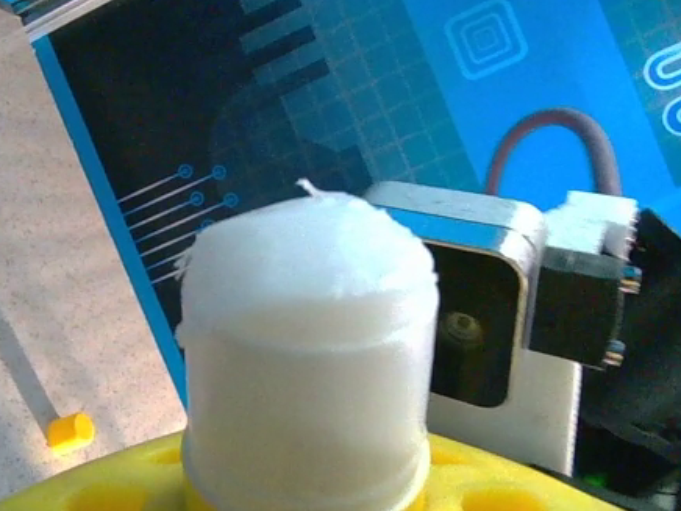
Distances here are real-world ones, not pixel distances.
So how far is point (133, 336) from point (528, 443)?
Answer:
22.0 inches.
distance camera point (11, 394)
Answer:
16.8 inches.
Distance from camera: which is greater, point (277, 38) or point (528, 443)?
Answer:
Point (277, 38).
Need the farther of point (114, 160) and point (623, 393) from the camera.
Answer:
Point (114, 160).
how much behind point (566, 389) is point (133, 336)
Answer:
19.7 inches.
Find the distance between point (623, 393) and point (566, 389).
Answer:
2.7 inches.
